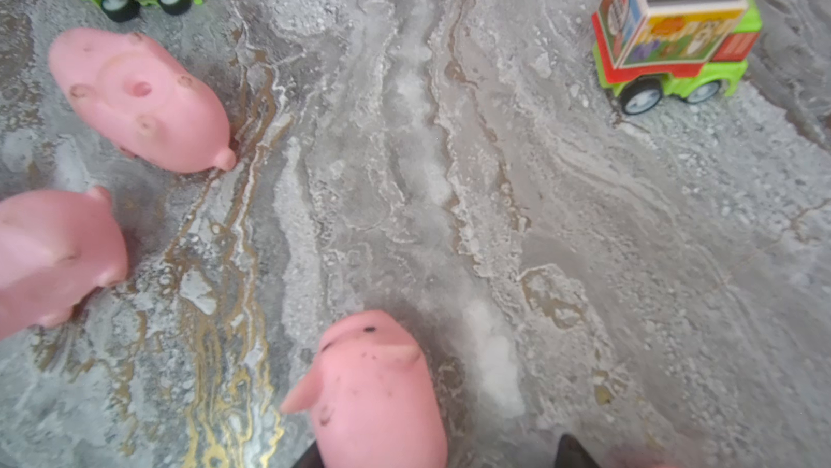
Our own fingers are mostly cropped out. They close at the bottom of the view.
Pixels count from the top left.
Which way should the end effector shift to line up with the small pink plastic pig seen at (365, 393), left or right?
Left
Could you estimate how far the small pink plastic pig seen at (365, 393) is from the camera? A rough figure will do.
3 inches
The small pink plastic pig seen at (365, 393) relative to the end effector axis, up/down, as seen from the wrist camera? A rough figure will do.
Up: 1 inch
